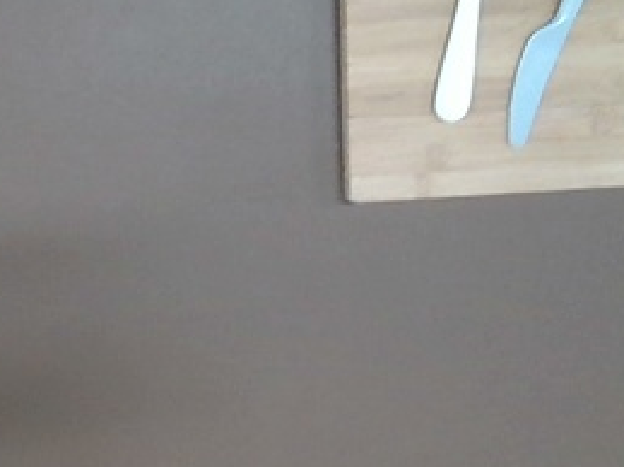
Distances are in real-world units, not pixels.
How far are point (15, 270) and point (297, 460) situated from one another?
0.770 feet

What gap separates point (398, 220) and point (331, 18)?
13.9 cm

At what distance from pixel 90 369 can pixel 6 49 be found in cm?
21.5

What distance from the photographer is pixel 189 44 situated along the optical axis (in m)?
0.594

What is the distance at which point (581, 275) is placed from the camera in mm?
671

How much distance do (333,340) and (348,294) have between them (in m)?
0.033

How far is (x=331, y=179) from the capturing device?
0.626 m

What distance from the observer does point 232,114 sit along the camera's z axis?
1.988 ft

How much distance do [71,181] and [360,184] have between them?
18.7 centimetres

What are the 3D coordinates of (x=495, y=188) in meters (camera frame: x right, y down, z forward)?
(0.116, -0.028, 0.638)

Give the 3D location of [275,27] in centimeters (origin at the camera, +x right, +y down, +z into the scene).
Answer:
(-2.5, -13.0, 60.4)

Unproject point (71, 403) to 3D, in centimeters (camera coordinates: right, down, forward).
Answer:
(-16.2, 11.5, 60.8)

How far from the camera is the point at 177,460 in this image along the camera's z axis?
2.066 feet

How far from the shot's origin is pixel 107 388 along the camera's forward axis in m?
0.612

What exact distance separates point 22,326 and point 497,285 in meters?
0.321

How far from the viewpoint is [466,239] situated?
2.134ft

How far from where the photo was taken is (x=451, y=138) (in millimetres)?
627

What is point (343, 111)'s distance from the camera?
2.023 ft
